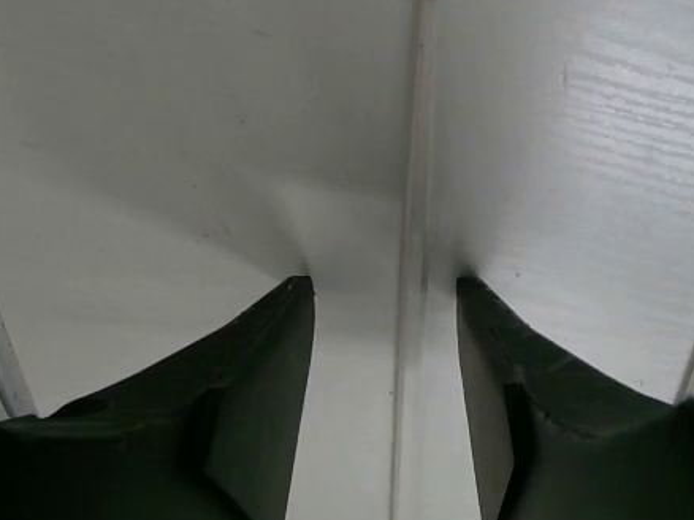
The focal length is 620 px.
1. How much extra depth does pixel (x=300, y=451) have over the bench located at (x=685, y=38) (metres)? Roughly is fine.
0.12 m.
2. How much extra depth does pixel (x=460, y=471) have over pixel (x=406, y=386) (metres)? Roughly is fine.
0.03 m.
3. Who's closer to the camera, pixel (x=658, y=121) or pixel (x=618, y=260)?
Pixel (x=658, y=121).
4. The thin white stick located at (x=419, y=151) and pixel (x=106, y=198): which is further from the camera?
Pixel (x=106, y=198).
